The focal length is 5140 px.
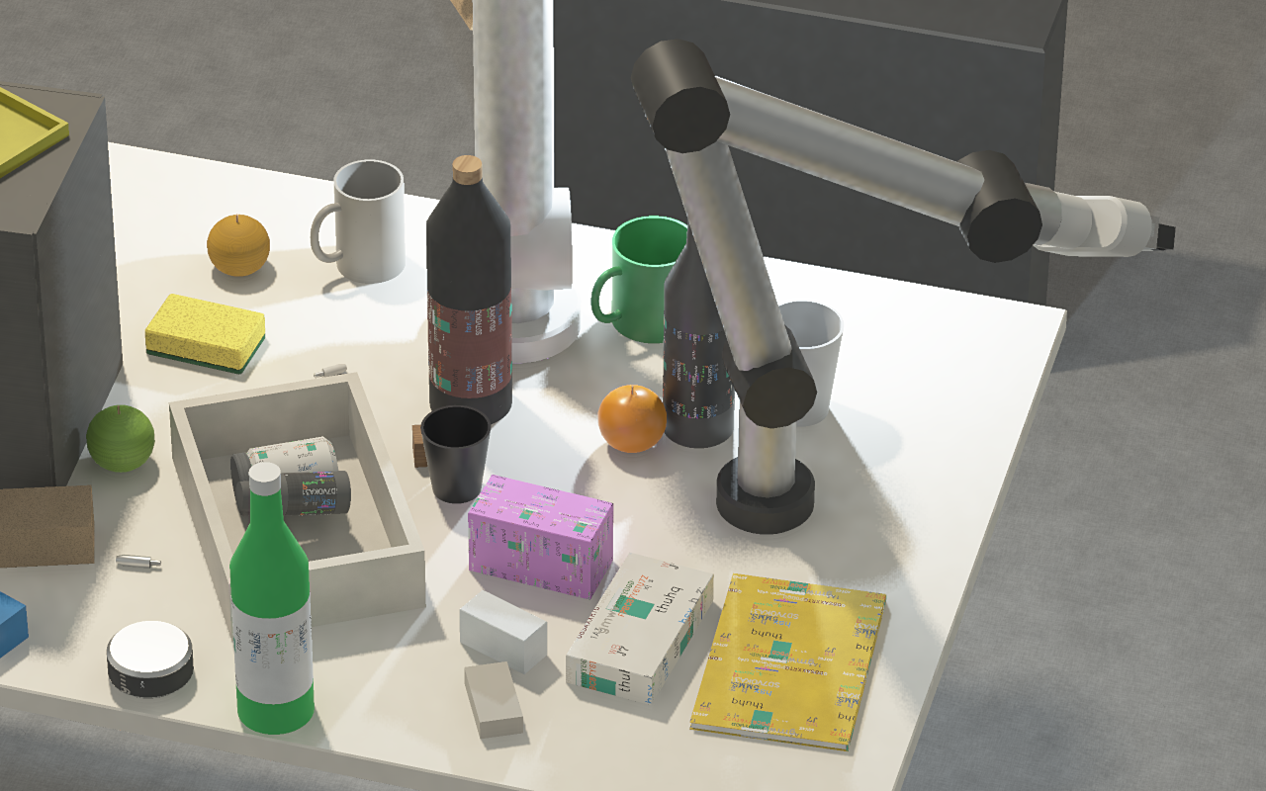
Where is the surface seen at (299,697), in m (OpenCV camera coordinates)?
(-0.326, 0.295, 5.018)

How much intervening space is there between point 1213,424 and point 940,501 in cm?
148.5

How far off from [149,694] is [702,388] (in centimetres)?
68.4

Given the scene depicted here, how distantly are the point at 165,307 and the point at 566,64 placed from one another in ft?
4.29

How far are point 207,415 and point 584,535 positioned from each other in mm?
446

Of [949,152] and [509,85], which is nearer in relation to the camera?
[509,85]

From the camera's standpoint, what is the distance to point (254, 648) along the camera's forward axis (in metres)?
4.97

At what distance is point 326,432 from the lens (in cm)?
538.9

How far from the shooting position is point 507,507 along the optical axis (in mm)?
5192

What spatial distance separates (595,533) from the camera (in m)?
5.16

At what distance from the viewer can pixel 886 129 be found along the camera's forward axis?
6.63 metres

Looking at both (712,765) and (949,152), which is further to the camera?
(949,152)

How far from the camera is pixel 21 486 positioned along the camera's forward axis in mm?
5301

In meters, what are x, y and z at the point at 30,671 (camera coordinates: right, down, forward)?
(-0.599, 0.275, 5.105)

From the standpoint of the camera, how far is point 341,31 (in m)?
7.44

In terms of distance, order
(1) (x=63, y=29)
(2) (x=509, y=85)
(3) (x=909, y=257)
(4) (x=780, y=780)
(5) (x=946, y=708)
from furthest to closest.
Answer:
(1) (x=63, y=29), (3) (x=909, y=257), (5) (x=946, y=708), (2) (x=509, y=85), (4) (x=780, y=780)

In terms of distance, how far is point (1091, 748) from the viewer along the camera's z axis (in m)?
6.24
